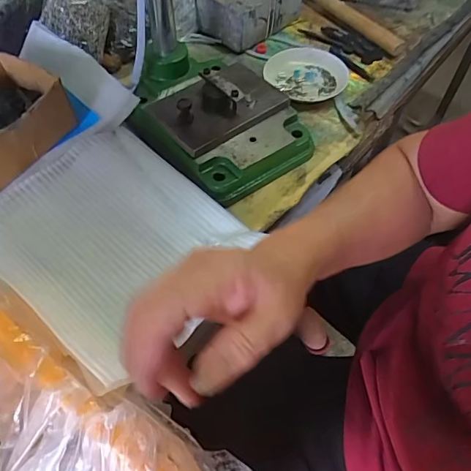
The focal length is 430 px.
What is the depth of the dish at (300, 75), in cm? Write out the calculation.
Edges: (264, 64), (347, 85)
Physical size ≈ 12.3 cm
Size in pixels = √((347 - 264)² + (85 - 64)²) = 86 px
Depth = focal length × physical size / size in pixels = 430 × 12.3 / 86 = 61.5 cm
